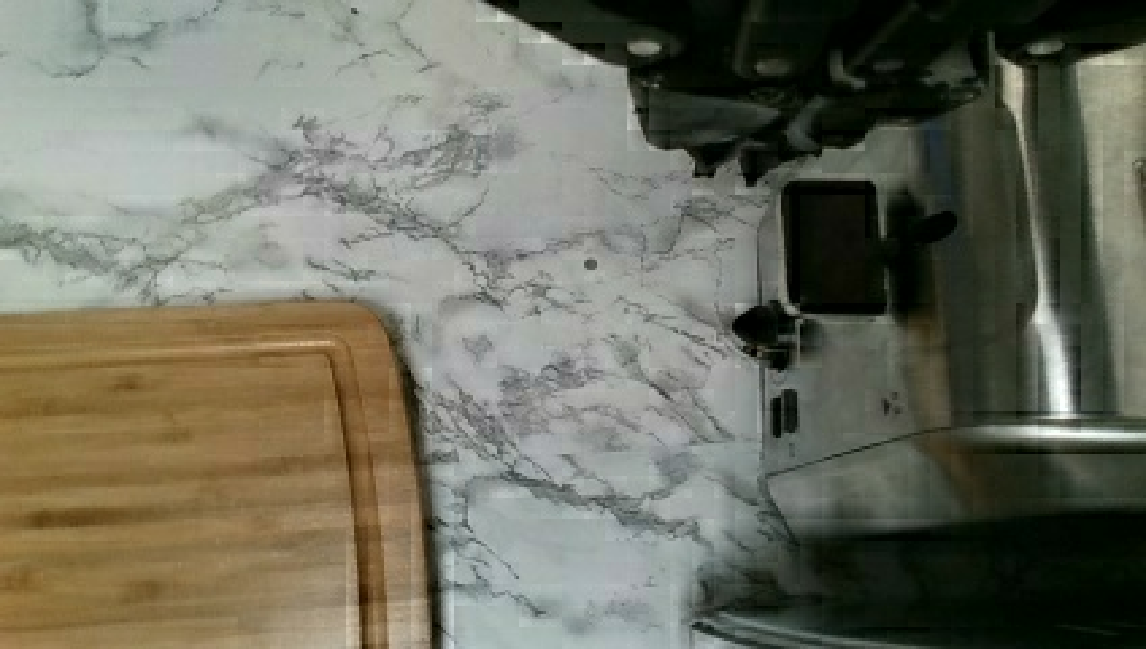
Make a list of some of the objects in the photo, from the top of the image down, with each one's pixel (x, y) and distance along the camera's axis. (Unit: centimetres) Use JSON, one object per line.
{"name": "stainless steel appliance", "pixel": [950, 325], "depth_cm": 21.6}
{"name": "wooden cutting board", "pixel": [244, 477], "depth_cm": 33.4}

